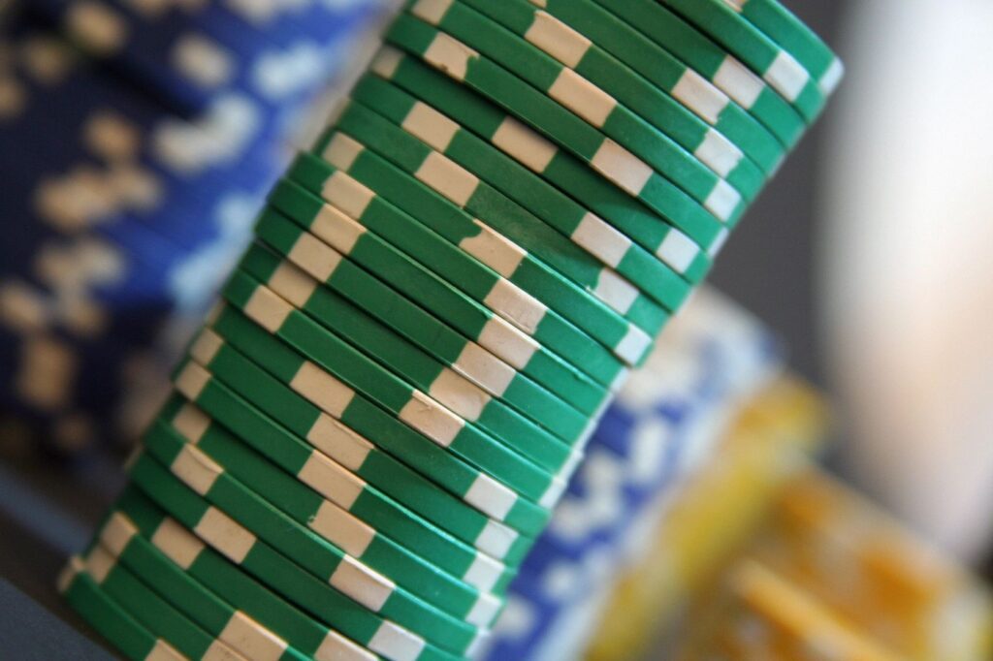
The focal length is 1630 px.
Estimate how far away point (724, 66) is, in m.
0.165
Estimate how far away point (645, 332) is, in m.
0.171
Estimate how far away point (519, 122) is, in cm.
16.6
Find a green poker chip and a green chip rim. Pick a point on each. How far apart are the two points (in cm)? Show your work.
Green poker chip: at (340, 493), depth ≈ 16.5 cm
Green chip rim: at (357, 405), depth ≈ 16.5 cm
Difference in the image plane ≈ 0.9 cm
Depth difference = 16.5 - 16.5 = 0.0 cm
Straight-line distance = sqrt(difference in the image plane^2 + depth difference^2) = sqrt(0.9^2 + 0.0^2) = 0.9 cm
